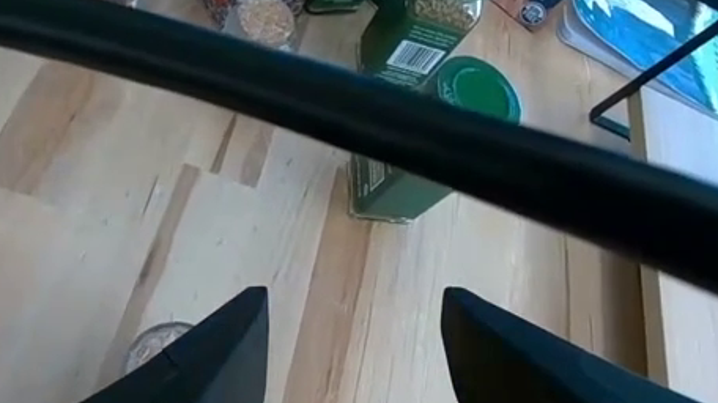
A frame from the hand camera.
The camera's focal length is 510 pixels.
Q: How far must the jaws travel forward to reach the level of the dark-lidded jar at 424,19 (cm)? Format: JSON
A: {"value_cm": 20.5}
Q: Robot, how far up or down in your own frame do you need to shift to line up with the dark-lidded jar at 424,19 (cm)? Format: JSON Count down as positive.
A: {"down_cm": -6.2}
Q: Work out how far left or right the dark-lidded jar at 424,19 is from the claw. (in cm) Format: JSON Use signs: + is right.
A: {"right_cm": 5.1}
